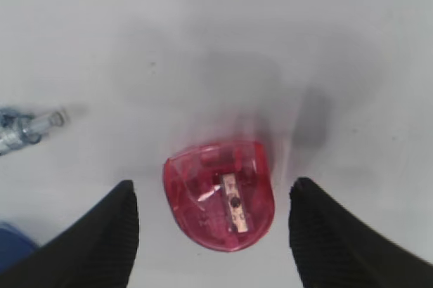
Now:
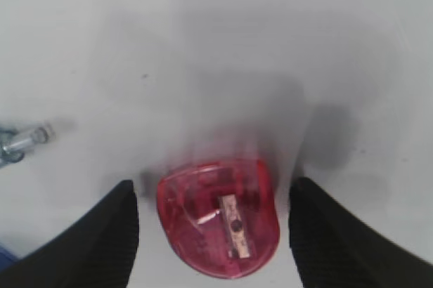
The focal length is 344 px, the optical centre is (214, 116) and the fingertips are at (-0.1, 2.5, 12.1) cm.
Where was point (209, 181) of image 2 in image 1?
[211, 161]
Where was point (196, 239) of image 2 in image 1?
[198, 214]
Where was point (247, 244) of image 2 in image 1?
[245, 219]
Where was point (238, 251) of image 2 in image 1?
[237, 226]
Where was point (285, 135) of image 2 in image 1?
[279, 118]
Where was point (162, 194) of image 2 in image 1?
[168, 173]
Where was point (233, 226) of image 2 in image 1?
[232, 202]
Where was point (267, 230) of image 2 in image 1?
[263, 206]
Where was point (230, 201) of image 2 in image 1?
[229, 180]
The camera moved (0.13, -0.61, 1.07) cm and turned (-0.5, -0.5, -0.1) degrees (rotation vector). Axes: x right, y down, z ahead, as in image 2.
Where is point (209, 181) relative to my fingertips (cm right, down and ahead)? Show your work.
Match in image 1: (211, 161)
Lens distortion: small
Corrected for the turn = (211, 161) rotated by (0.5, 0.5, 0.1) degrees = (214, 158)
Parallax in y = 158 - 181 = -23 px
Pixels from centre = 158 - 116 = 42 px
Depth = (focal length * move down - pixels from centre * move ahead) / parallax = (344 * (-0.61) - 42 * 1.07) / (-23) = (-209.84 - 44.94) / (-23) = -254.78 / (-23) = 11.1 cm
Right of the camera = (x - centre x) * depth / focal length = (209 - 214) * 11.1 / 344 = -0.2 cm
Down from the camera = (y - centre y) * depth / focal length = (181 - 116) * 11.1 / 344 = 2.1 cm
From the fingertips = (right, down, depth) - fingertips = (-0.2, 2.1, 11.1) - (-0.1, 2.5, 12.1) = (-0.1, -0.4, -1.0) cm
Is that point where the fingertips would close? yes
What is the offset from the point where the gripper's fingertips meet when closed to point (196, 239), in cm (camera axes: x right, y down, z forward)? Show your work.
Match in image 1: (198, 214)
Lens distortion: small
Corrected for the turn = (198, 214) rotated by (0.5, 0.5, 0.1) degrees = (201, 211)
Parallax in y = 211 - 239 = -28 px
Pixels from centre = 211 - 116 = 95 px
Depth = (focal length * move down - pixels from centre * move ahead) / parallax = (344 * (-0.61) - 95 * 1.07) / (-28) = (-209.84 - 101.65) / (-28) = -311.49 / (-28) = 11.1 cm
Right of the camera = (x - centre x) * depth / focal length = (196 - 214) * 11.1 / 344 = -0.6 cm
Down from the camera = (y - centre y) * depth / focal length = (239 - 116) * 11.1 / 344 = 4.0 cm
From the fingertips = (right, down, depth) - fingertips = (-0.6, 4.0, 11.1) - (-0.1, 2.5, 12.1) = (-0.5, 1.5, -1.0) cm
Is that point where the fingertips would close? yes
